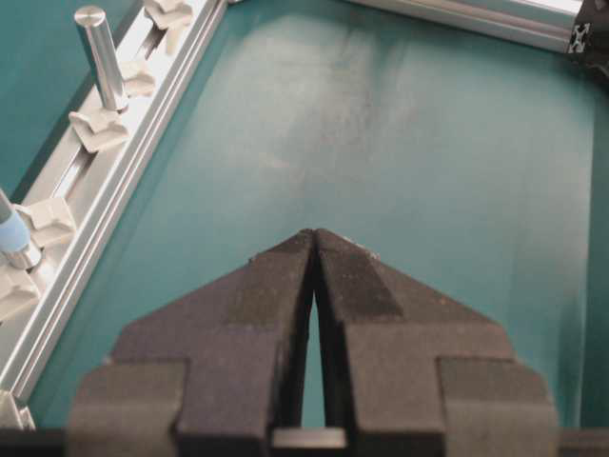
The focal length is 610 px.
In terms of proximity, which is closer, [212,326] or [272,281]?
[212,326]

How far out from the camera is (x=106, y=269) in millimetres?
268

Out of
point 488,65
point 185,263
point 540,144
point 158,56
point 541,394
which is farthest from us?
point 488,65

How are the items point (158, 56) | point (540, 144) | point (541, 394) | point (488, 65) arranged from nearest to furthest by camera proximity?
1. point (541, 394)
2. point (158, 56)
3. point (540, 144)
4. point (488, 65)

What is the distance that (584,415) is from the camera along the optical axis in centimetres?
25.1

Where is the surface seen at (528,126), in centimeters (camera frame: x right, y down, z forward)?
(12.7, -5.3, 32.6)

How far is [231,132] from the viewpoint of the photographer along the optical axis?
31.0 centimetres

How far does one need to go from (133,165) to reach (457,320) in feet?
0.749

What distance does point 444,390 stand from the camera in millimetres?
67

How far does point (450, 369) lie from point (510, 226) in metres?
0.241

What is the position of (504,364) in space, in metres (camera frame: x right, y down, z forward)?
(0.025, 0.016, 0.071)

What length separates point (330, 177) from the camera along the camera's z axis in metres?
0.301

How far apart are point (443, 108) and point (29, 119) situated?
8.51 inches

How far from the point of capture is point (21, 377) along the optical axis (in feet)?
0.759

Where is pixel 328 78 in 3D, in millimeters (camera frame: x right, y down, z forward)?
(19, -80, 332)

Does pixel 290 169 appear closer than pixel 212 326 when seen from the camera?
No

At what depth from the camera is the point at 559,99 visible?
337mm

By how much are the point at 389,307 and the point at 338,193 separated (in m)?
0.212

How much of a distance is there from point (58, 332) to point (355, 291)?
19.1 cm

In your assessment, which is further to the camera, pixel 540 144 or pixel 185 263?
pixel 540 144

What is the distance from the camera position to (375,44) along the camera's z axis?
34.7 cm

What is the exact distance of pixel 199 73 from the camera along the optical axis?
0.328 metres

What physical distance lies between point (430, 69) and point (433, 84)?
0.42 inches
